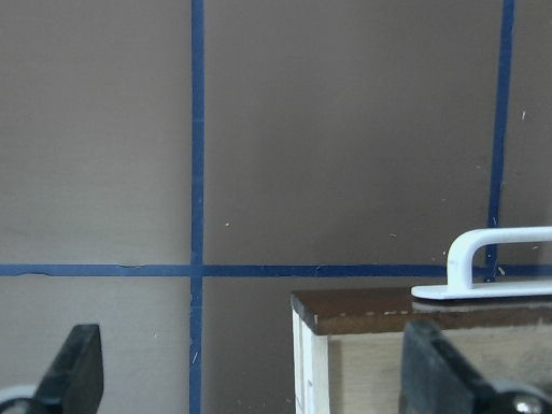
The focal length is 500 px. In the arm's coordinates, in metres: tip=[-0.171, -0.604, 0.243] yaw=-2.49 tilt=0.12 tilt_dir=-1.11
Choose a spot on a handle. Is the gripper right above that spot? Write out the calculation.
Handle: at (460, 287)
Spot straight below the gripper: (231, 227)
Gap right in the picture ≈ 0.113 m
Gap up in the picture ≈ -0.013 m
Picture right, in the arm's axes = (cos(yaw), sin(yaw)) = (cos(-2.49), sin(-2.49)) = (-0.795, -0.606)
Picture up, in the arm's axes = (-sin(yaw), cos(yaw)) = (0.606, -0.795)
Move = gap right × picture right + gap up × picture up = 0.113 × (-0.795, -0.606) + (-0.013) × (0.606, -0.795) = (-0.098, -0.058) m
Goal = tip + move = (-0.171, -0.604) + (-0.098, -0.058) = (-0.269, -0.662) m
Length of the move = √((-0.098)² + (-0.058)²) = 0.114 m
Lined up (within 0.02 m)? 0.114 ≥ 0.02, so no
